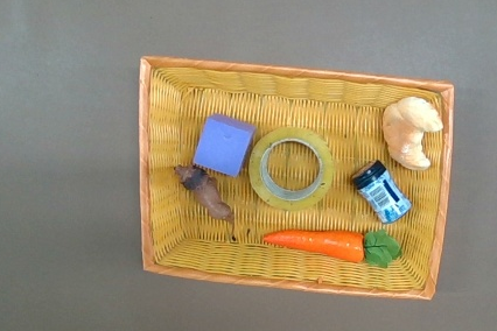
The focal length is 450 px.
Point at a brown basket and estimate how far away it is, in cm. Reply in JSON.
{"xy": [188, 245], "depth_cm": 63.9}
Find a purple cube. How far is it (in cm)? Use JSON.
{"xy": [224, 141], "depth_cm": 56.9}
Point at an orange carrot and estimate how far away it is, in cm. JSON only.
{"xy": [344, 245], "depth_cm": 62.0}
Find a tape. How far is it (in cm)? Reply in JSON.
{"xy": [292, 199], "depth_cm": 61.3}
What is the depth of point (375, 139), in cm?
62.1
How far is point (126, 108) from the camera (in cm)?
63.1
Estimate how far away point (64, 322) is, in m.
0.682
